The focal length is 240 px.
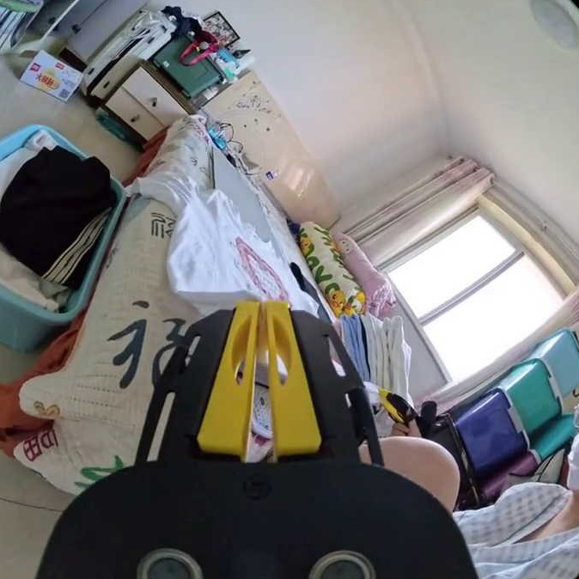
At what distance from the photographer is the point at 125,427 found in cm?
18.5

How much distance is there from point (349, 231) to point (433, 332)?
166.3 centimetres

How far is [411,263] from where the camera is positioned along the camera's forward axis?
2939mm

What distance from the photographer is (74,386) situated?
0.177 metres

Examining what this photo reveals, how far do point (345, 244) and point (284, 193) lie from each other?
1.035m

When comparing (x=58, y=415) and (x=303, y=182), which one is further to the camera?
(x=303, y=182)

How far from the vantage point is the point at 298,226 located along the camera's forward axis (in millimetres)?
2777

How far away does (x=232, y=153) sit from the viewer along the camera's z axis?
1862 millimetres

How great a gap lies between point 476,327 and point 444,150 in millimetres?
2726

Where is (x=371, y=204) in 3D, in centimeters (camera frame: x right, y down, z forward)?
(117.1, -118.4, 321.2)

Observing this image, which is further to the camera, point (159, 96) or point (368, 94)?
point (368, 94)

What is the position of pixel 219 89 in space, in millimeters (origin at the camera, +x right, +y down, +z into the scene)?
(-613, -1933, 1793)

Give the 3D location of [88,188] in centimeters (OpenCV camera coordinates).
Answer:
(-56.7, -30.0, 50.5)

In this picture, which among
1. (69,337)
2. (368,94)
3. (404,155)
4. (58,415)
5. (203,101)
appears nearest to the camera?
(58,415)

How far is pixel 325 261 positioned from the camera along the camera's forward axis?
2.282 metres

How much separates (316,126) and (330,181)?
0.773m

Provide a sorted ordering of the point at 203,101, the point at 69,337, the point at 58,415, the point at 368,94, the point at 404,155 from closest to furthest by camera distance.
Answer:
1. the point at 58,415
2. the point at 69,337
3. the point at 203,101
4. the point at 368,94
5. the point at 404,155

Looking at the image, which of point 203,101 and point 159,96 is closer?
point 159,96

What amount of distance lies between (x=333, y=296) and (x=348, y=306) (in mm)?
175

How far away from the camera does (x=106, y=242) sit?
1.740 ft

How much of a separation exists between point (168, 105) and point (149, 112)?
16.0cm

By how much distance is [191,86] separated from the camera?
153.0 cm

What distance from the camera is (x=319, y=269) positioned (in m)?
2.234
